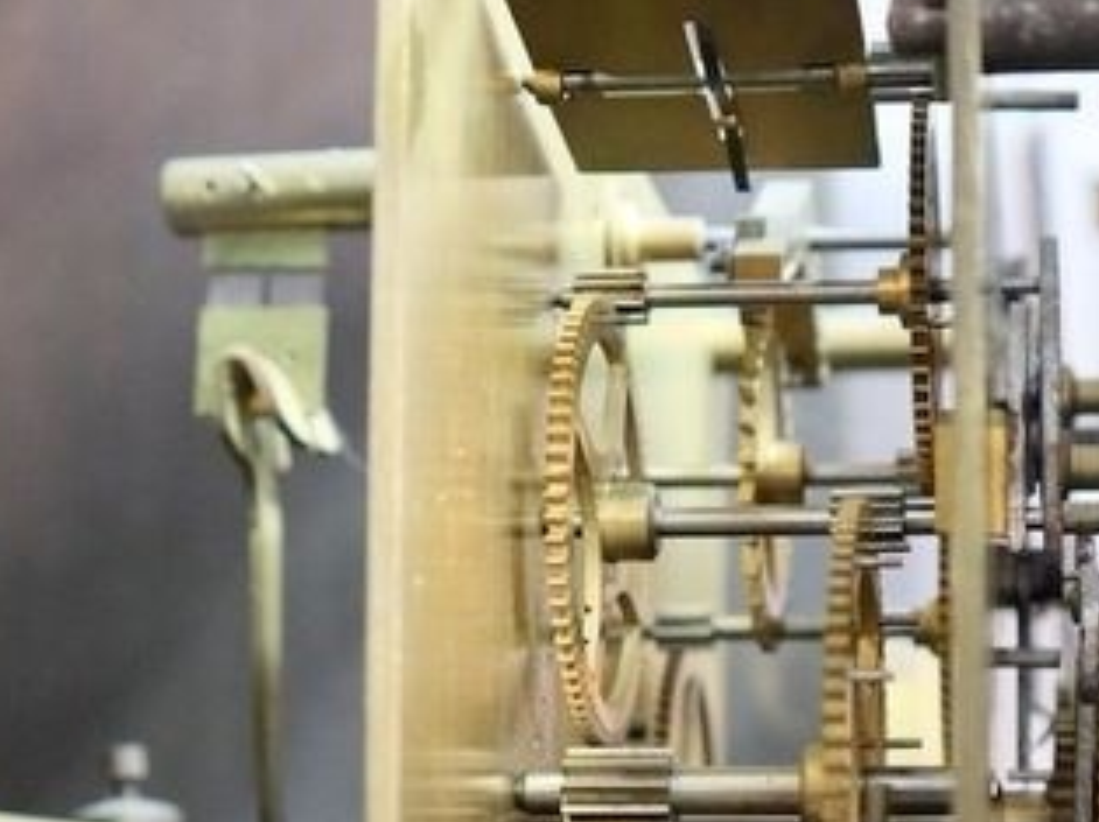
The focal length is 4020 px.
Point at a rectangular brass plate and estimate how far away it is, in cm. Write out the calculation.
Position in the image: (659, 50)
Endpoints: (519, 29), (862, 89)
Size in pixels = √((862 - 519)² + (89 - 29)²) = 348 px
Real size ≈ 2.9 cm
Distance from the camera = focal length · real size / size in pixels = 4020 · 2.9 / 348 = 33.5 cm
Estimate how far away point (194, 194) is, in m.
0.405
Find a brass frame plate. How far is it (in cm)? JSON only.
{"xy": [435, 795], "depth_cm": 30.5}
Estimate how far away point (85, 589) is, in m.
0.426
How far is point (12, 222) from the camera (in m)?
0.413
